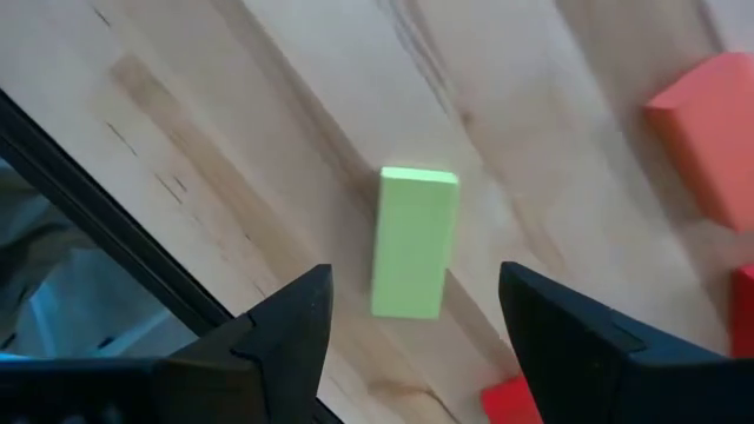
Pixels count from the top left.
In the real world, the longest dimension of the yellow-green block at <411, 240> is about 0.06 meters.
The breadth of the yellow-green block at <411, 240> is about 0.03 meters.
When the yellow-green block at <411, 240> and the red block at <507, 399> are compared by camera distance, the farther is the red block.
